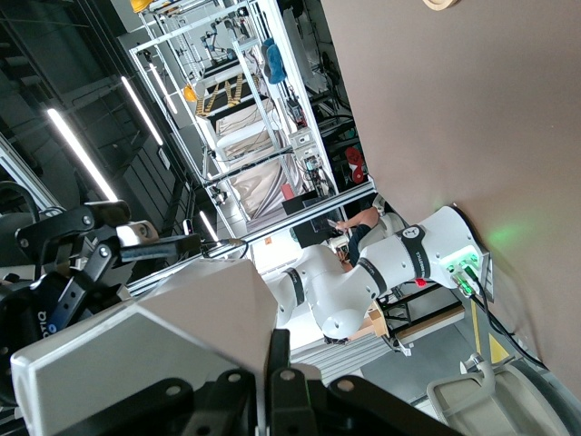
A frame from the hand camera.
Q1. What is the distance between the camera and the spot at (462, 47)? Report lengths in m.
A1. 0.584

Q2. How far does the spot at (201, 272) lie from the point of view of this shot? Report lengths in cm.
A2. 17.7

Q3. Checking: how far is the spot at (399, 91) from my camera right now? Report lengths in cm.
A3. 90.3

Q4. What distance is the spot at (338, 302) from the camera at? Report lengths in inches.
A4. 31.4

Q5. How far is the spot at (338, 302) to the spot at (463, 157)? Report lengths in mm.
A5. 410

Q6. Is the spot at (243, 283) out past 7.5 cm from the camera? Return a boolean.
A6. True

